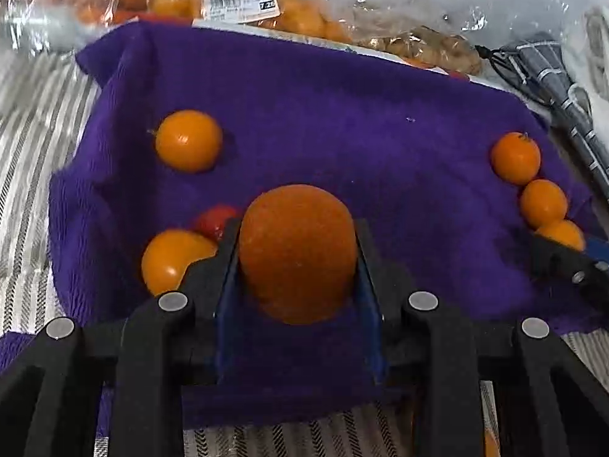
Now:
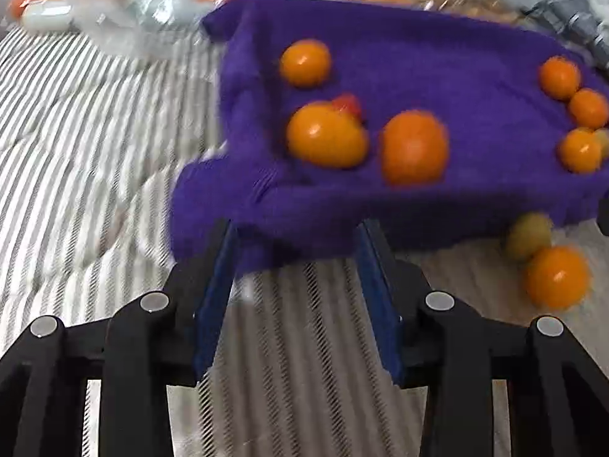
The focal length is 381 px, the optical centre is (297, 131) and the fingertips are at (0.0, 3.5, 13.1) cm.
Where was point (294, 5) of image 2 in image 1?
[197, 40]
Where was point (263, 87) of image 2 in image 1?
[111, 199]
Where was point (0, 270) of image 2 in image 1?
out of view
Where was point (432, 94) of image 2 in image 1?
[355, 180]
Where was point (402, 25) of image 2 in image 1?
[331, 77]
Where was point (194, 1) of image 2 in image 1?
[77, 24]
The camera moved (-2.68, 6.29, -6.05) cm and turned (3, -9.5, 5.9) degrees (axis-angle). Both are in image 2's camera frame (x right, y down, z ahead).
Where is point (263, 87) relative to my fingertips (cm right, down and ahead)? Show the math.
Match in image 1: (111, 199)
Lens distortion: significant, but it mostly cancels in the depth
Corrected for the turn = (111, 199) rotated by (-3, 9.5, -5.9) degrees = (191, 230)
Disparity in y = 230 - 87 = 143 px
Pixels from centre = 230 - 131 = 99 px
Depth = (focal length × move down - pixels from centre × move ahead) / disparity = (381 × 6.29 - 99 × (-6.05)) / 143 = (2396.49 - (-598.95)) / 143 = 2995.44 / 143 = 20.9 cm
Right of the camera = (x - centre x) × depth / focal length = (263 - 297) × 20.9 / 381 = -1.9 cm
Down from the camera = (y - centre y) × depth / focal length = (87 - 131) × 20.9 / 381 = -2.4 cm
Offset = (right, down, depth) - fingertips = (-1.9, -2.4, 20.9) - (0.0, 3.5, 13.1) = (-1.9, -5.9, 7.8) cm
Is that point where the fingertips would close? no
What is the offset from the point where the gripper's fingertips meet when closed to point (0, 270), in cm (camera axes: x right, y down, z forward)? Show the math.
Match in image 1: out of view, so can't triangulate
Depth by eye ≈ 13.0 cm
Right of the camera ≈ -14.1 cm
Down from the camera ≈ 6.6 cm
Offset = (right, down, depth) - fingertips = (-14.1, 6.6, 13.0) - (0.0, 3.5, 13.1) = (-14.1, 3.1, -0.1) cm
Is that point where the fingertips would close? no
